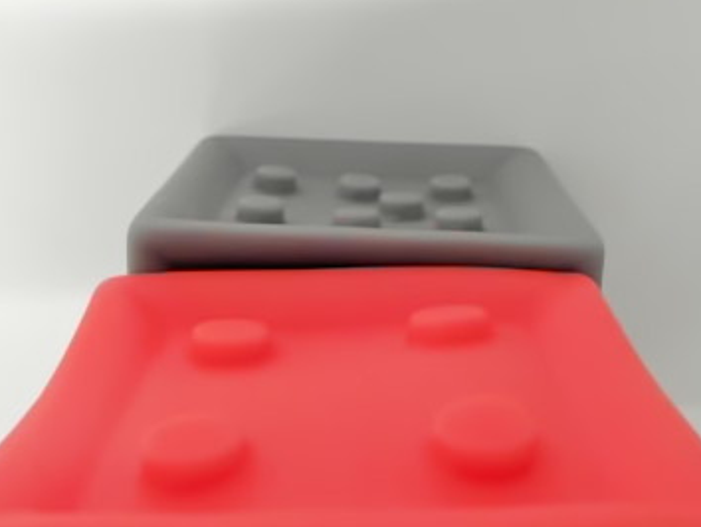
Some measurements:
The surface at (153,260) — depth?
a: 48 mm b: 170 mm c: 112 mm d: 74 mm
c: 112 mm
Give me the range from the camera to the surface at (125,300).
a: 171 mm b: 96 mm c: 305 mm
b: 96 mm
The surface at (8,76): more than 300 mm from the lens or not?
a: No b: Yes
a: No
